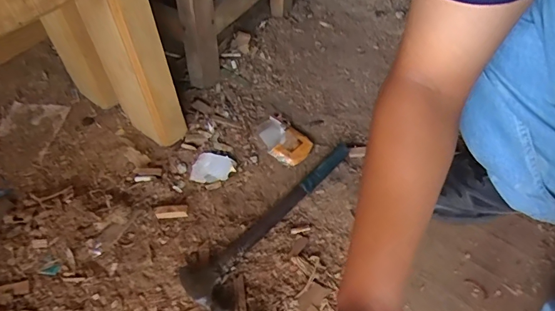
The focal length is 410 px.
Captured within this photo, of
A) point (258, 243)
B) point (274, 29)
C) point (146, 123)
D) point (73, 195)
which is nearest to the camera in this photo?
point (258, 243)

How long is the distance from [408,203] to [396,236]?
0.033 m

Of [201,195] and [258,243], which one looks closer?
[258,243]

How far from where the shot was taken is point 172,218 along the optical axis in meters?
0.641

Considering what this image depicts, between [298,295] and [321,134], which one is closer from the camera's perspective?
[298,295]

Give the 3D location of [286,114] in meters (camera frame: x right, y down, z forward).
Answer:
(0.017, -0.079, 0.779)

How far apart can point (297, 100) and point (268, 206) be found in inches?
10.01

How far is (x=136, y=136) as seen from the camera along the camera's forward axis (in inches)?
29.86

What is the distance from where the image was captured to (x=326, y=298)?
0.544 metres

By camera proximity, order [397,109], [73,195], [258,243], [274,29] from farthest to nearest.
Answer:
[274,29] > [73,195] > [258,243] > [397,109]

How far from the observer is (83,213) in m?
0.652

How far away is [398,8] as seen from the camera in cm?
99.6

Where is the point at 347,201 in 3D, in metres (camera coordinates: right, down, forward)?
(0.112, 0.073, 0.644)

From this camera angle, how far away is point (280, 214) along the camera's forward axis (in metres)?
0.625

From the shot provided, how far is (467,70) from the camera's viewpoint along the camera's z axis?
361 mm

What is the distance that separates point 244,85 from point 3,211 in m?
0.470

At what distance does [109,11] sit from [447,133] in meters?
0.450

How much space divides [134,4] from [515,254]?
626 mm

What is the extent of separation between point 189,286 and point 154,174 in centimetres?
22.6

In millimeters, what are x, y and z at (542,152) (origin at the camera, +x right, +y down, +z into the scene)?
(328, -3, 491)

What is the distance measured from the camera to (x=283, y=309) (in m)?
0.535

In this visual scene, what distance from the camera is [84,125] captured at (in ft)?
2.631
